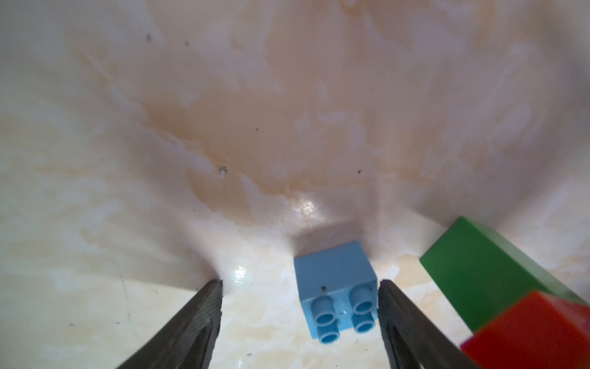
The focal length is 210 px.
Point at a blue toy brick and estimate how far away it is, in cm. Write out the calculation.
Position in the image: (335, 273)
Opposite edges: (301, 303), (376, 282)
Apparent size = √((376 − 301)² + (303 − 282)²) = 78 px
Physical size ≈ 3.0 cm
Distance = focal length × physical size / apparent size = 210 × 3.0 / 78 = 8.1 cm
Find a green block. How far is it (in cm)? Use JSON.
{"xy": [484, 274], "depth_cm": 8.6}
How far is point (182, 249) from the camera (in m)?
0.08
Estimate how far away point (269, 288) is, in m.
0.10
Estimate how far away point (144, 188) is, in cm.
6.6
